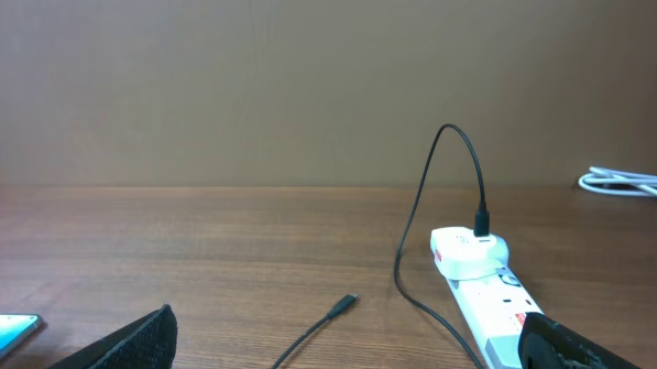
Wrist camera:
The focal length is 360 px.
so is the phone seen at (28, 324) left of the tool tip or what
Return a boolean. true
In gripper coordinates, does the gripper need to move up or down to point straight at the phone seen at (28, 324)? down
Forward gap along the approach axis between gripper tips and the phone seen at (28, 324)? 19.0 cm
